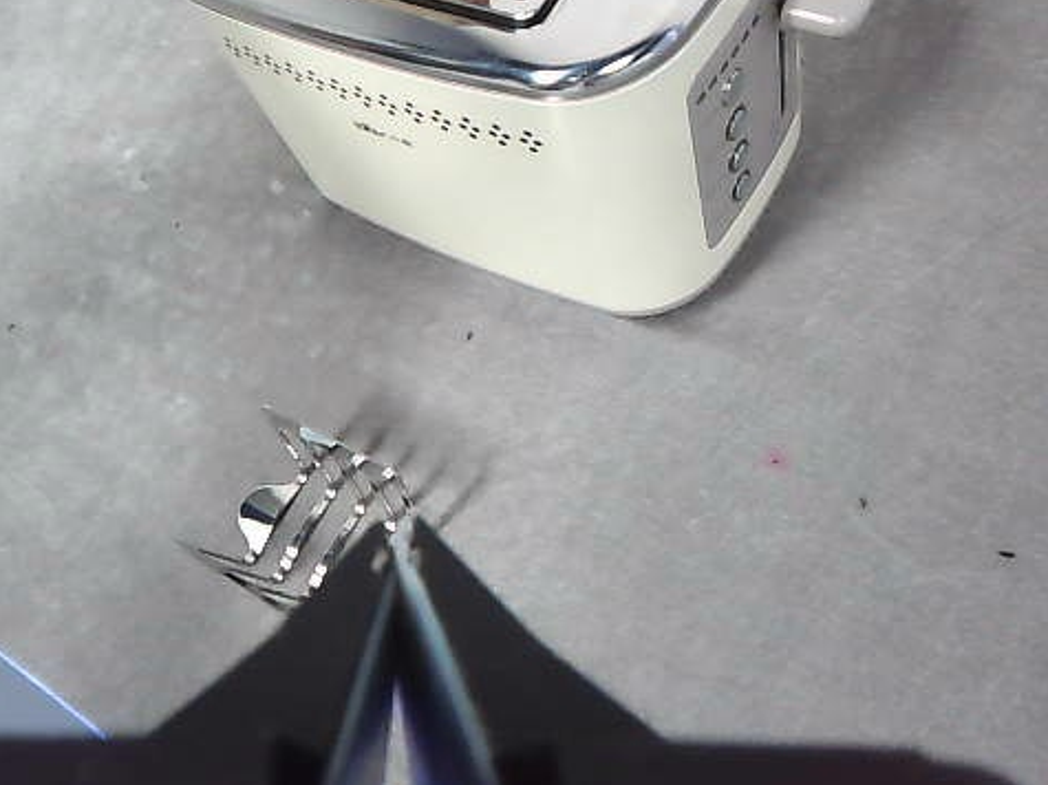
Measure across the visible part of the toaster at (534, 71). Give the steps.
Actual size ≈ 24.3 cm
Edge pixels: (234, 71), (799, 71)
Apparent size = 799 − 234 = 565 px
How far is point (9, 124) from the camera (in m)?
0.704
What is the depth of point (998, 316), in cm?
42.0
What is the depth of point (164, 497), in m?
0.523
